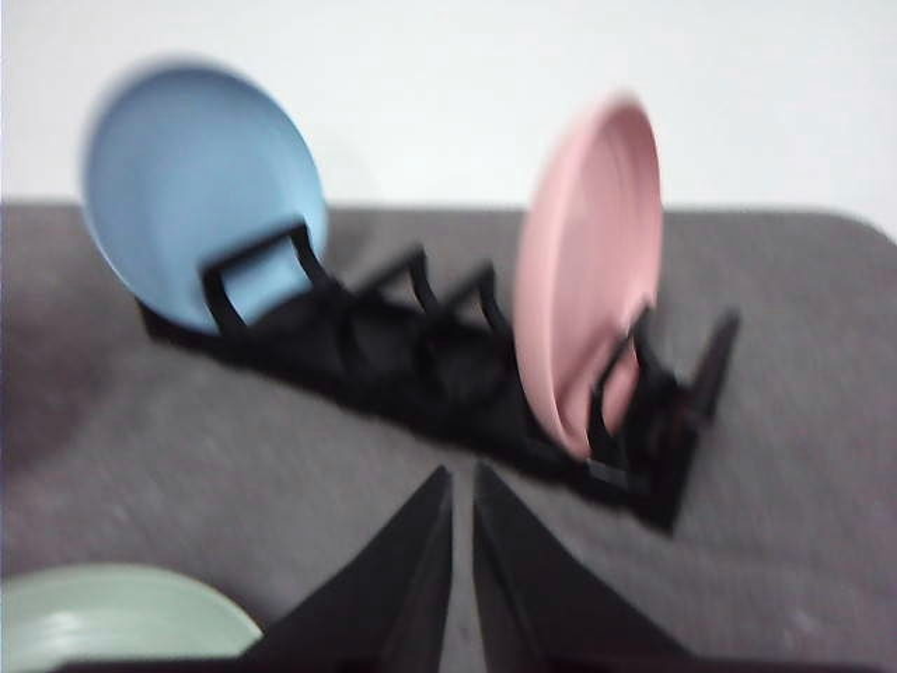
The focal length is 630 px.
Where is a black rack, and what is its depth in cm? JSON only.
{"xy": [437, 372], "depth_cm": 41.8}
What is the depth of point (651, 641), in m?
0.070
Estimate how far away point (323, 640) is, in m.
0.069
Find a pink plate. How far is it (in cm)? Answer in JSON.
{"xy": [593, 230], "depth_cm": 39.0}
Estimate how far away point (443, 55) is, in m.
0.663
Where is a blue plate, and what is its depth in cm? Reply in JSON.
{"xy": [201, 168], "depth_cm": 47.8}
